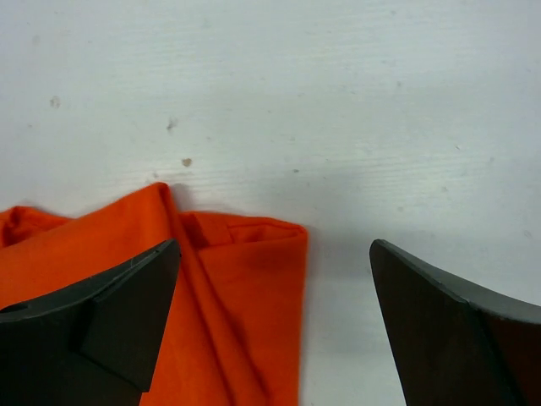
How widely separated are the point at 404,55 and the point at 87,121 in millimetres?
211

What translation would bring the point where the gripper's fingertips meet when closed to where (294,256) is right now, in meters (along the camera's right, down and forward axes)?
(0.011, 0.010, 0.045)

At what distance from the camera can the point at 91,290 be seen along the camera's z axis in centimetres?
8.8

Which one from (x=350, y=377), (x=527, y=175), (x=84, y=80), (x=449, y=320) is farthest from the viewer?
(x=84, y=80)

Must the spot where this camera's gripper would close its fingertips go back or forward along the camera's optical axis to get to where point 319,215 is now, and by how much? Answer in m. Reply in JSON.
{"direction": "forward", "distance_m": 0.055}

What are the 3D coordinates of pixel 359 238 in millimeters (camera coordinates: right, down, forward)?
(50, 18, 201)

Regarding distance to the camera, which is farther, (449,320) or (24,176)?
(24,176)

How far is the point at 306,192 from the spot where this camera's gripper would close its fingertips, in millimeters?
65

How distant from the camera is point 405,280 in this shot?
111 millimetres

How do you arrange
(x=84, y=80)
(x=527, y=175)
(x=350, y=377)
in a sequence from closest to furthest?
(x=527, y=175) → (x=350, y=377) → (x=84, y=80)

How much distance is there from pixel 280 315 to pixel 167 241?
0.301 feet

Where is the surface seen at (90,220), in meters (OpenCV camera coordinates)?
(-0.118, 0.008, 0.208)

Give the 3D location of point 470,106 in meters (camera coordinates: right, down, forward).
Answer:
(0.110, -0.058, 0.188)

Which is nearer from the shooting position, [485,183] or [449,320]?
[449,320]

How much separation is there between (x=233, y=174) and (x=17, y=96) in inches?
6.75

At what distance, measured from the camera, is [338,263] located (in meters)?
0.20

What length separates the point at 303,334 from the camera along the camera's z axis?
0.21 metres

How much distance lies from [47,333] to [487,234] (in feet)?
0.68

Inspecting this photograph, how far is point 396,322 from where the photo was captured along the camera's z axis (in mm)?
119

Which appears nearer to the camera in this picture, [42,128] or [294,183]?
[294,183]

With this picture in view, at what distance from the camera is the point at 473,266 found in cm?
19.1

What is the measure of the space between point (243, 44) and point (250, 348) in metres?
0.19

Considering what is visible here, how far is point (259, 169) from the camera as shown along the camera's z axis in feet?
0.69

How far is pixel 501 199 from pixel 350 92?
0.11 m

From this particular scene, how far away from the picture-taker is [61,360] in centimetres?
6.9

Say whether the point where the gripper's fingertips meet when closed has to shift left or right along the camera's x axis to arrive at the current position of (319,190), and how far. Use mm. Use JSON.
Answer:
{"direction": "right", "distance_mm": 27}

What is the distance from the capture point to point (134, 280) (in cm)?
10.4
